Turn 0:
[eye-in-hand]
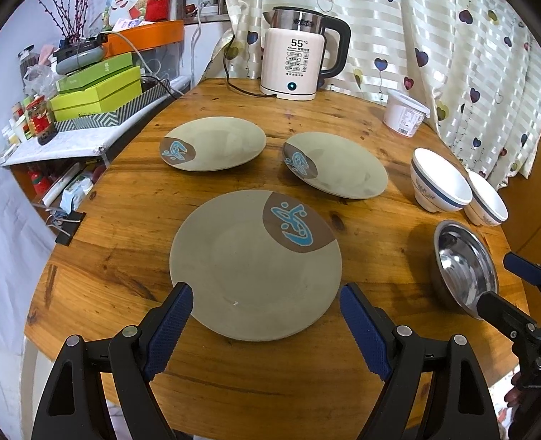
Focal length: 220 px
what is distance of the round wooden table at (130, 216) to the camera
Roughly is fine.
0.21 m
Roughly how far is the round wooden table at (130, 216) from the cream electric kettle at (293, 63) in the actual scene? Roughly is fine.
0.44 m
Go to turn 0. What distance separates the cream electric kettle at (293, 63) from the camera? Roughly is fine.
0.40 m
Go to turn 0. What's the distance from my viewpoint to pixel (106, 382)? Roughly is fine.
0.10 m
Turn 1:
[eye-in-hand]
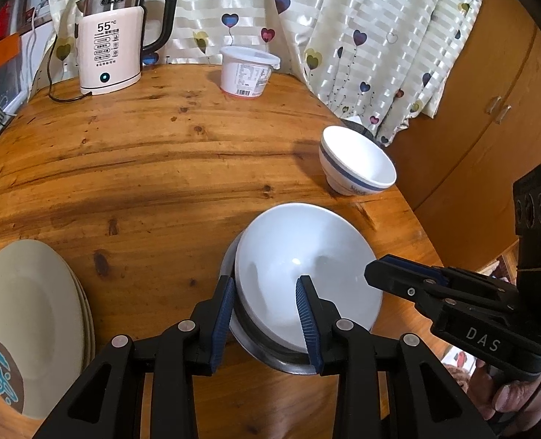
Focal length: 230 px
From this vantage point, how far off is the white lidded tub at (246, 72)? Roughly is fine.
0.34 m
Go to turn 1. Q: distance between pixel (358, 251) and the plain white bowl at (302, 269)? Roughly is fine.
0.05 m
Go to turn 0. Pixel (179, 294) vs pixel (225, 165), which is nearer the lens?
Pixel (179, 294)
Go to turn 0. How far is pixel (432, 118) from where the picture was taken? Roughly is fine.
0.53 m
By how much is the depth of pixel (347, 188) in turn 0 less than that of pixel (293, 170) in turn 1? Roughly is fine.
0.04 m
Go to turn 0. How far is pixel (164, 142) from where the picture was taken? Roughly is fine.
0.27 m
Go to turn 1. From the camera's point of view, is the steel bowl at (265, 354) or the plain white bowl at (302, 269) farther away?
The plain white bowl
